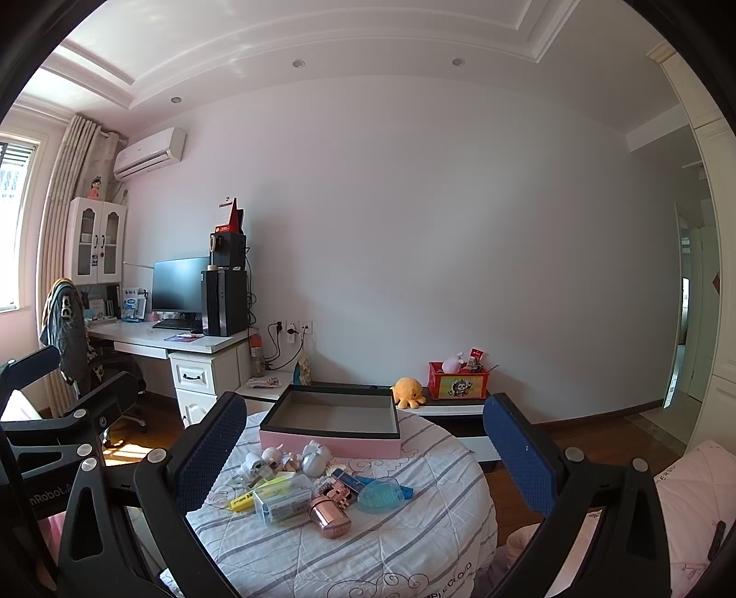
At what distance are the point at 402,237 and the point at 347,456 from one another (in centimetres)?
138.8

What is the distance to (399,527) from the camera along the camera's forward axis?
32.0cm

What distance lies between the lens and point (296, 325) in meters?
1.742

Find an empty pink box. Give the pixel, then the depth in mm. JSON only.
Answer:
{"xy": [329, 443], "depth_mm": 507}

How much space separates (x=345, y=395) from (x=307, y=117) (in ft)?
6.043

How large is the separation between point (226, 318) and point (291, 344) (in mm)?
466

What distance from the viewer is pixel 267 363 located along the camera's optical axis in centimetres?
176.1

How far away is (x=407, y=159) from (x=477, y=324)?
1.136m

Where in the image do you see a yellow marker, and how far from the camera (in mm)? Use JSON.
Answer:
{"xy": [243, 502], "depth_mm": 333}

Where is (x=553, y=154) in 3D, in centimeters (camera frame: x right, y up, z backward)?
(141.4, 118.9, -149.3)

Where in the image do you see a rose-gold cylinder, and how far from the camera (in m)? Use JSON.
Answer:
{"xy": [329, 515], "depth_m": 0.307}

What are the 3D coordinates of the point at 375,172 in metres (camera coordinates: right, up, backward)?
(0.083, 0.896, -1.620)

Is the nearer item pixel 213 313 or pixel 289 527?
pixel 289 527

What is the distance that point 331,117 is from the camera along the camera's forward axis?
1594mm

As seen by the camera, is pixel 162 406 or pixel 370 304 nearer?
pixel 370 304

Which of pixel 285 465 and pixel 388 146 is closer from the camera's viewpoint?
pixel 285 465

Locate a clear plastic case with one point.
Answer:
[283,504]

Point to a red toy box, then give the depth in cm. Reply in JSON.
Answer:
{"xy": [457, 379], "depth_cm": 149.3}

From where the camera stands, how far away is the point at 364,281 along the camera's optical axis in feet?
5.540

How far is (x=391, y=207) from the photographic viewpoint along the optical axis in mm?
1636

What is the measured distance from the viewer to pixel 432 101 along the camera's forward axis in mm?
1527

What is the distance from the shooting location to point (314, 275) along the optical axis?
1705mm

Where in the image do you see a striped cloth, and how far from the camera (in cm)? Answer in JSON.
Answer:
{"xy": [368, 552], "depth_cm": 27.3}
